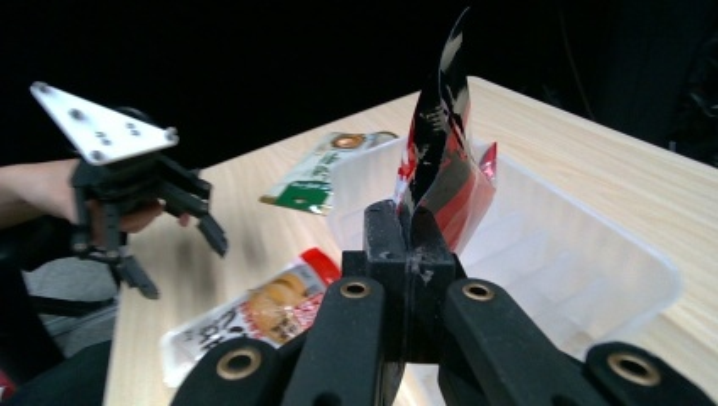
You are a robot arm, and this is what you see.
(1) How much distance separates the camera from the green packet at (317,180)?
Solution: 47.8 cm
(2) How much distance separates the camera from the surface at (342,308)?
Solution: 6.5 cm
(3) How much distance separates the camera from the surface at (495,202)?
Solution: 31.9 cm
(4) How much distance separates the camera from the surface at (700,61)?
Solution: 103.5 cm
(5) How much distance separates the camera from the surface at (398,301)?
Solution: 7.8 cm
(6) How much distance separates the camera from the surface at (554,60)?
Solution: 138.0 cm
